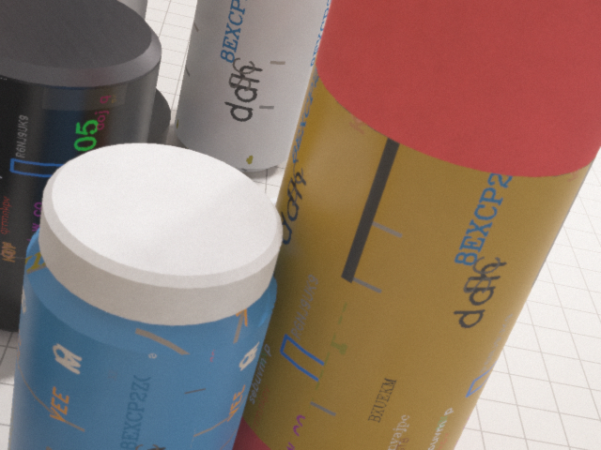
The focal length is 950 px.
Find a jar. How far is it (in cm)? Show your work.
Position in the image: (143, 303)
Endpoints: (22, 291), (271, 314)
Apparent size = √((271 − 22)² + (314 − 291)²) = 250 px
Actual size ≈ 6.1 cm
Distance = focal length × actual size ÷ apparent size = 950 × 6.1 ÷ 250 = 23.2 cm
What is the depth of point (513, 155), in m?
0.21
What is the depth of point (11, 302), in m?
0.34
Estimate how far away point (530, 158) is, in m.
0.21
